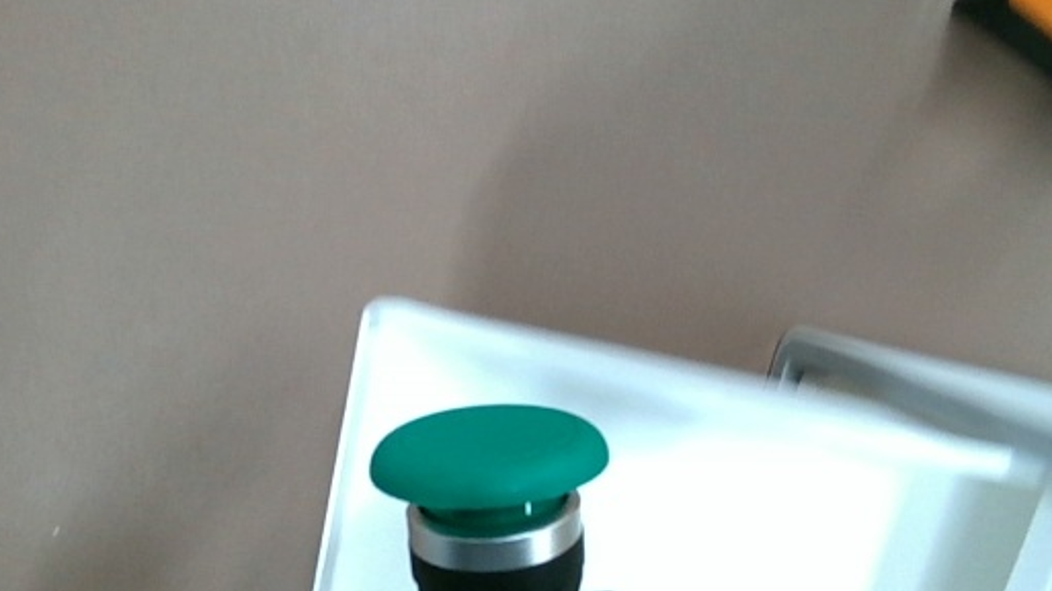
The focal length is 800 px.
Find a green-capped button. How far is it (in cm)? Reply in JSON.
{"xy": [484, 468], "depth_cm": 12.1}
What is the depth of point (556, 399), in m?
0.280
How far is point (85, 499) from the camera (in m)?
0.307
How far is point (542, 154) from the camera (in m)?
0.297
